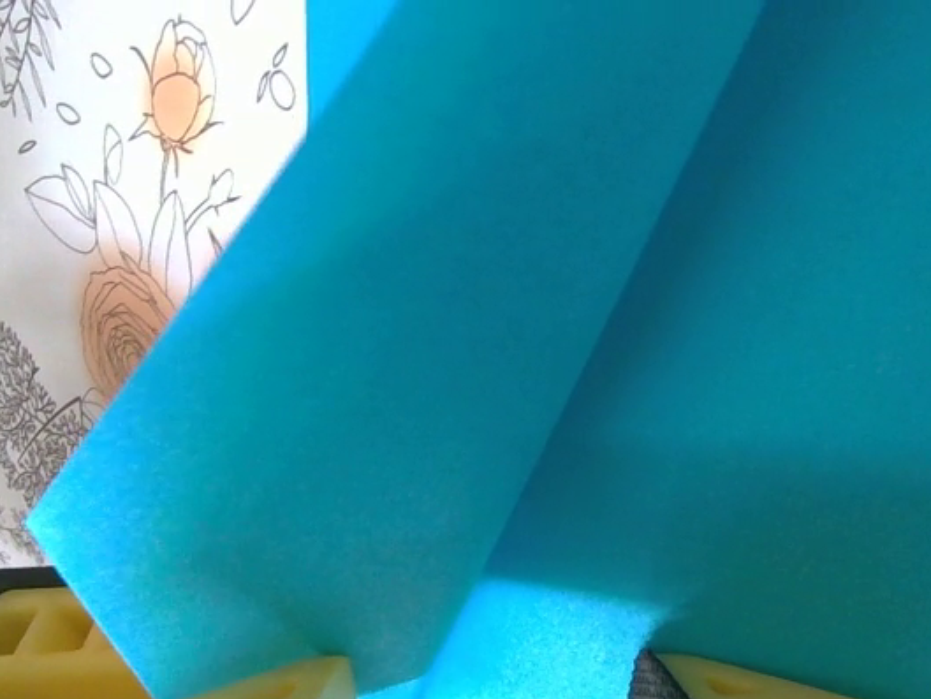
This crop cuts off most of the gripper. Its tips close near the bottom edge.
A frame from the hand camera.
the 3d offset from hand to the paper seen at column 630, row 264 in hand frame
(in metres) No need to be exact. right 0.01, then up 0.06, then back 0.00
